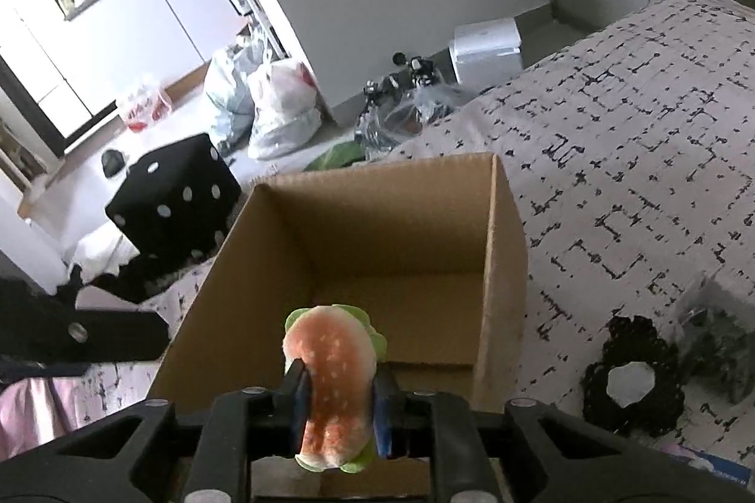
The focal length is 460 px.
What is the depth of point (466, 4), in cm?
125.5
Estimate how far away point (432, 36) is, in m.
1.29
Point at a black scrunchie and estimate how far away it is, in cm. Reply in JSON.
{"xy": [629, 385], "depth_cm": 19.1}
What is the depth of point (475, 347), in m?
0.25
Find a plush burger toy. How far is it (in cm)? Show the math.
Pixel: (335, 366)
Opposite edges: (334, 304), (334, 468)
Apparent size = 468 - 304 = 164 px
Actual size ≈ 5.2 cm
Depth = focal length · actual size / apparent size = 460 · 5.2 / 164 = 14.6 cm
